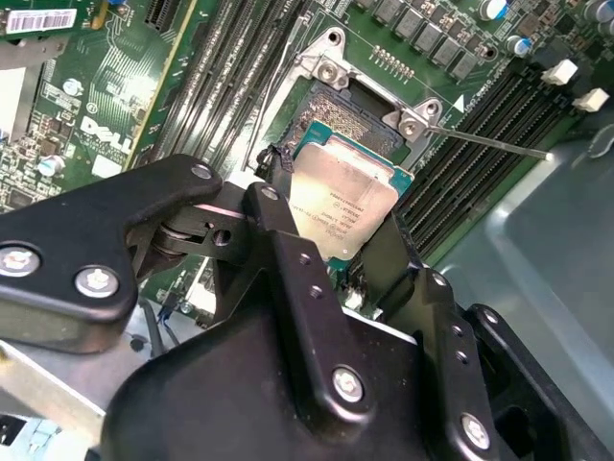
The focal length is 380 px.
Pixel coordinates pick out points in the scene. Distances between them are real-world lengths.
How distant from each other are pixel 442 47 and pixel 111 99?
0.154 m

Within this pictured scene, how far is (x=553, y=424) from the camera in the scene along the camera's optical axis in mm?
87

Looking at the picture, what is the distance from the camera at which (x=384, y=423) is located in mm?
69

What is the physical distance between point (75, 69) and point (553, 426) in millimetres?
221

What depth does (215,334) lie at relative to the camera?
6.9 cm

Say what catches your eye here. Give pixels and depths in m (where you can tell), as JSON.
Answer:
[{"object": "socket", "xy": [325, 108], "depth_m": 0.179}, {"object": "slim steel lever", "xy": [489, 143]}, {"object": "cpu", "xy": [347, 195], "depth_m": 0.149}]

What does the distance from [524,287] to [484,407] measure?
0.110m

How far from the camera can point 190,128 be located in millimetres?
184

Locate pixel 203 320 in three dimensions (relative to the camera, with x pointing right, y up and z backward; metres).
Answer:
(-0.068, -0.062, -0.253)

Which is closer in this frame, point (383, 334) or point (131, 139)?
point (383, 334)

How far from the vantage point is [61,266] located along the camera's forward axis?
0.062 m

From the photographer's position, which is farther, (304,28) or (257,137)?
(257,137)

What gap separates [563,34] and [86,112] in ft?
0.727

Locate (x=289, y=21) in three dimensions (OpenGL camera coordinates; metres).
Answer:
(-0.007, 0.088, -0.162)

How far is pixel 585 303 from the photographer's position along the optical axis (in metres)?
0.140

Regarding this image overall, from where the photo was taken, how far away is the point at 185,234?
0.105 meters

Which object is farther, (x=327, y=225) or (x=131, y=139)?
(x=131, y=139)

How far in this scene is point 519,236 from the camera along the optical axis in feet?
0.607
